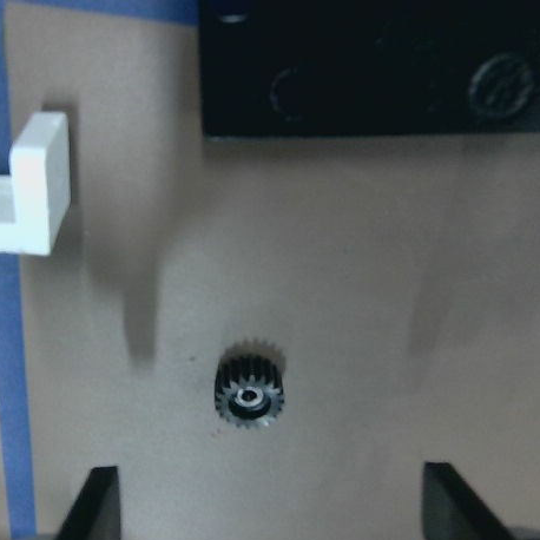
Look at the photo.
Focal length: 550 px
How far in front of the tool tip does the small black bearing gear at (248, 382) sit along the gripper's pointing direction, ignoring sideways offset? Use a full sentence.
The forward distance from the fingertips along the gripper's pointing direction to the small black bearing gear at (248, 382) is 2.6 centimeters.
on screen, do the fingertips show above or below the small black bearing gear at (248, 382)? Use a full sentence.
The fingertips appear below the small black bearing gear at (248, 382) in the image.
